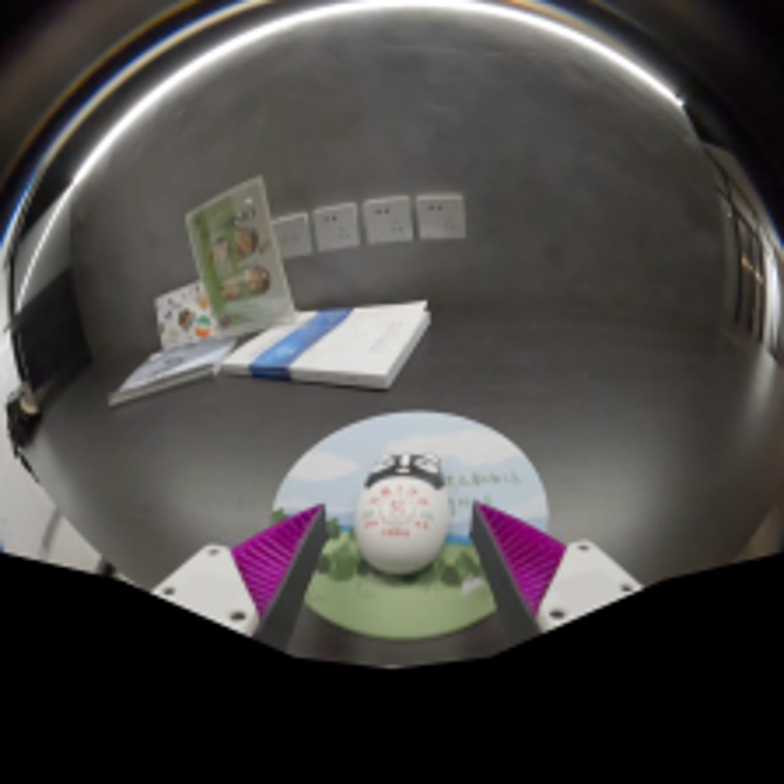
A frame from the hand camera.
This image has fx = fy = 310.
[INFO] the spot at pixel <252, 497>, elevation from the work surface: 0.0 inches
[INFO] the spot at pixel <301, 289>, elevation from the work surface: 2.9 inches
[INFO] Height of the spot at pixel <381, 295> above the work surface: 1.5 inches
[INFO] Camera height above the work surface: 7.6 inches
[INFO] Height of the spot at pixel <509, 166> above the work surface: 12.0 inches
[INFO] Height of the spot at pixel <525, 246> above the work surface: 5.2 inches
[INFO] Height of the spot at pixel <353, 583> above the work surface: 0.0 inches
